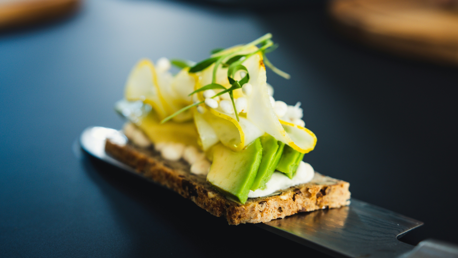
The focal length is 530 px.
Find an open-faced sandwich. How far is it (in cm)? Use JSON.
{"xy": [222, 136], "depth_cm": 18.6}
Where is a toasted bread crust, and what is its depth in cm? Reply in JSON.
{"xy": [226, 206], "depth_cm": 17.4}
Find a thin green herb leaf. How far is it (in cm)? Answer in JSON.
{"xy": [247, 45], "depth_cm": 19.8}
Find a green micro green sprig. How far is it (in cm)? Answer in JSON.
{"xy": [231, 68], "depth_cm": 18.2}
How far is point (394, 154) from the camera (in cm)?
23.8
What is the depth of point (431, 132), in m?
0.26
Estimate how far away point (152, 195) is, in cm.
19.7
